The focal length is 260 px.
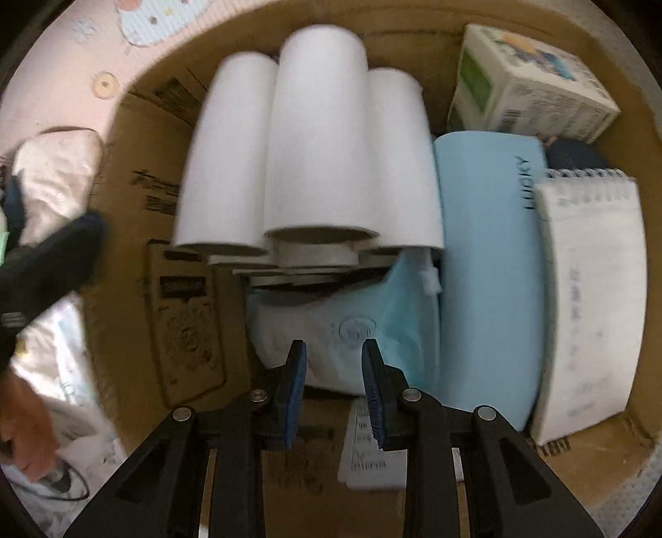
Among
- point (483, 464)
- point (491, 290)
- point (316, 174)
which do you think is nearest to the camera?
point (483, 464)

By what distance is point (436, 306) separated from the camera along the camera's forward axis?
0.387 feet

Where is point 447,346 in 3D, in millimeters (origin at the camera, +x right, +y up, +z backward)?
(59, -35, -117)

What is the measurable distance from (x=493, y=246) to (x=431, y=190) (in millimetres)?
40

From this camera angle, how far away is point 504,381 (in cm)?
10.0

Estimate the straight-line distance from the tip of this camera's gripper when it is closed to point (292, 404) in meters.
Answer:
0.052

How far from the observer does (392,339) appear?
132 mm

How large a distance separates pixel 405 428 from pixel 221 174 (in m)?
0.110

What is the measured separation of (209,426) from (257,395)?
2.0 cm

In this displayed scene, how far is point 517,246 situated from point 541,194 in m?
0.032

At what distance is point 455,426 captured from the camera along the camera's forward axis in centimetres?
6.8

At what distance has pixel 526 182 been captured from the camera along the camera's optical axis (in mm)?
94

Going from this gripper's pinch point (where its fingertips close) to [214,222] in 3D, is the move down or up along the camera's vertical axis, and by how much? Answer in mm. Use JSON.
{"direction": "up", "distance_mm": 56}

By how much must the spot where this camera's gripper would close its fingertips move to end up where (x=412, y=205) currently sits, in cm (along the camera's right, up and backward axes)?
(3.4, 6.8, 2.6)

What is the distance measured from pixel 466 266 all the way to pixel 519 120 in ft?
0.305

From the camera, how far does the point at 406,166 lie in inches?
4.08

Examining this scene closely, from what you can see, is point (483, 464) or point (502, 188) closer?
point (483, 464)

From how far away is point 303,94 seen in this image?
0.277 ft

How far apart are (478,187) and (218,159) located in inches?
4.59

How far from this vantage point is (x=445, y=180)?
0.111 m

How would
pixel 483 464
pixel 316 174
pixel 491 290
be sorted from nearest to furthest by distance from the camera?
pixel 483 464 < pixel 316 174 < pixel 491 290

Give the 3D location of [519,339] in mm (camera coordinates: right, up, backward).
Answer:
(93, -30, -99)

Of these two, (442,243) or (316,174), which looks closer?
(316,174)

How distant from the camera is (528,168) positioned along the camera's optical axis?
9.2cm

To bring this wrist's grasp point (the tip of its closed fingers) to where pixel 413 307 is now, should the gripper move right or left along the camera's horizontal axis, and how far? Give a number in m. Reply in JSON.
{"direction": "right", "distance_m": 0.041}

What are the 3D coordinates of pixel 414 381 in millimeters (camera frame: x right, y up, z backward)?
(47, -58, -129)

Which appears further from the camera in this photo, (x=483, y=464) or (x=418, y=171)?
(x=418, y=171)
